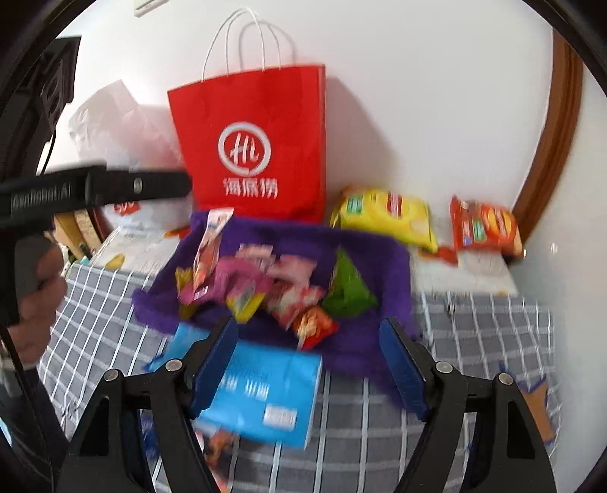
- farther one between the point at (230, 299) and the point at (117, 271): the point at (117, 271)
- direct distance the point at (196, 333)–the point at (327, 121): 37.2 cm
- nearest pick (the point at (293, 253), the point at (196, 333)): the point at (196, 333)
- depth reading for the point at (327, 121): 35.2 cm
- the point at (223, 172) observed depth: 33.7 cm
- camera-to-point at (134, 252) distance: 37.8 cm
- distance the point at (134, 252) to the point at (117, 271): 6.8 cm
